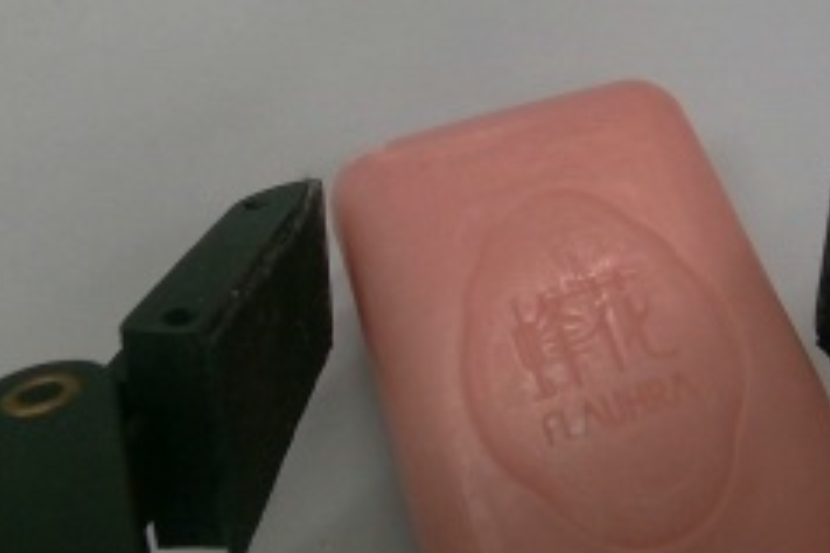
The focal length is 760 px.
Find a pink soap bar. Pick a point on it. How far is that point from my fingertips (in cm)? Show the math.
Where the fingertips would meet: at (558, 236), depth ≈ 11.4 cm
Pink soap bar: at (632, 463), depth ≈ 8.3 cm
Ahead = object depth − fingertip depth = 8.3 − 11.4 = -3.1 cm
Right of the fingertips ≈ 0.5 cm
Down from the fingertips ≈ 2.3 cm
Straight-line distance = √(ahead² + right² + down²) = √((-3.1)² + 0.5² + 2.3²) = 3.9 cm
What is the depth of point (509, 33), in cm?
14.6
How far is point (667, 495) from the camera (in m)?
0.082
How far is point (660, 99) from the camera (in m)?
0.105
